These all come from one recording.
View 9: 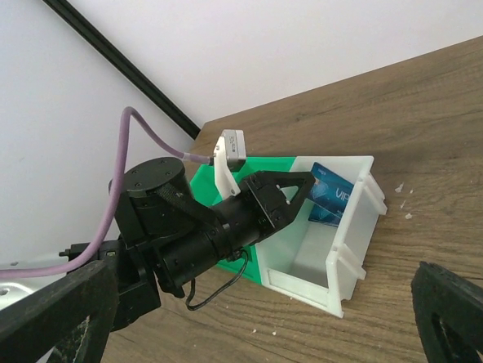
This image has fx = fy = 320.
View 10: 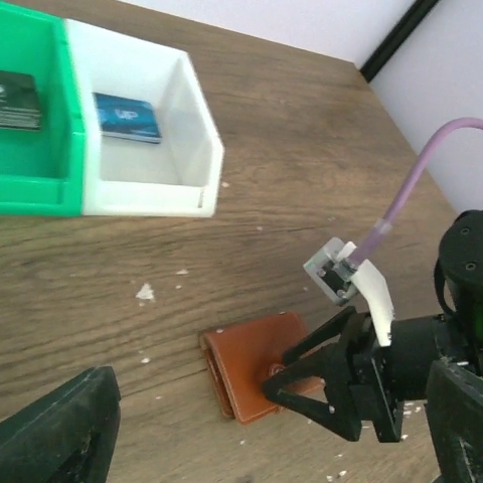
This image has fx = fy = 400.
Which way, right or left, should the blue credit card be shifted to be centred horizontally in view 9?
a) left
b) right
a
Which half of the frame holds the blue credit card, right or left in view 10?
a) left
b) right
a
